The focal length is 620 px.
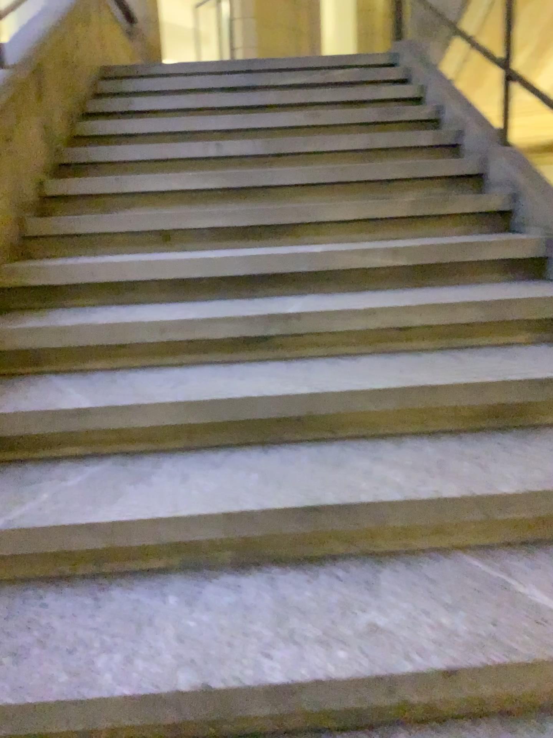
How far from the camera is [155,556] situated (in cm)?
136

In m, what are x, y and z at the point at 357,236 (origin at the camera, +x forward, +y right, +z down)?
(2.46, 0.33, -0.50)

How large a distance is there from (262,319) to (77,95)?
2.20m

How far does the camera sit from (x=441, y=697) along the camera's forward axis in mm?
1066

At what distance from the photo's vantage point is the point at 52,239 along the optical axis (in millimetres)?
2381

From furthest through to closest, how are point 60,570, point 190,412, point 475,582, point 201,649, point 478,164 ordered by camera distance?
point 478,164, point 190,412, point 60,570, point 475,582, point 201,649

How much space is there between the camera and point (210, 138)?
3086 mm

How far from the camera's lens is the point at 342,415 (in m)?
1.66

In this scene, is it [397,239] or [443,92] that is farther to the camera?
[443,92]

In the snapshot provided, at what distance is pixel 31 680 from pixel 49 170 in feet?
7.47

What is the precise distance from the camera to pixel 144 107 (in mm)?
3459

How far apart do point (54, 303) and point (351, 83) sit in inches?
94.4

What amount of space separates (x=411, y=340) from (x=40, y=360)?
115 centimetres

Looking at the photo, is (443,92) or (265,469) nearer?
(265,469)

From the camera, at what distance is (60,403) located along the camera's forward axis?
5.28 ft

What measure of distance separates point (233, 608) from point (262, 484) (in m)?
0.29

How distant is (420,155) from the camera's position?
2824 mm

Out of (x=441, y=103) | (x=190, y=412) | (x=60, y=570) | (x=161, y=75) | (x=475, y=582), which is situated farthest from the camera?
(x=161, y=75)

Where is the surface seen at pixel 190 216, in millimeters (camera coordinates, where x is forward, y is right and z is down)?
(2436, -336, -570)

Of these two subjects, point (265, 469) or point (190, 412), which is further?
point (190, 412)

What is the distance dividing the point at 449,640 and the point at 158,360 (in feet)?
3.77

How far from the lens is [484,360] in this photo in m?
1.73

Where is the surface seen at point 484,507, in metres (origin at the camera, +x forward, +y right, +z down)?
(1.36, 0.46, 0.32)
